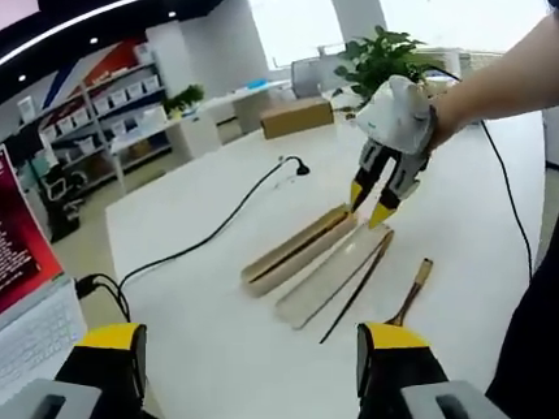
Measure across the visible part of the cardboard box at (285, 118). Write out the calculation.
True size ≈ 29.4 cm
Edges: (261, 125), (331, 107)
Size in pixels = √((331 − 261)² + (125 − 107)²) = 72 px
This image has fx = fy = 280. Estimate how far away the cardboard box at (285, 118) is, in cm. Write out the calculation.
Depth = focal length × true size / size in pixels = 280 × 29.4 / 72 = 114.3 cm
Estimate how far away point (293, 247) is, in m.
0.452
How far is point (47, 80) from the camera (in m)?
3.930
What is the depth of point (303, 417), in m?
0.221
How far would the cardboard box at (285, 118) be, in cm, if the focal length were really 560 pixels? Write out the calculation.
Depth = focal length × true size / size in pixels = 560 × 29.4 / 72 = 228.7 cm
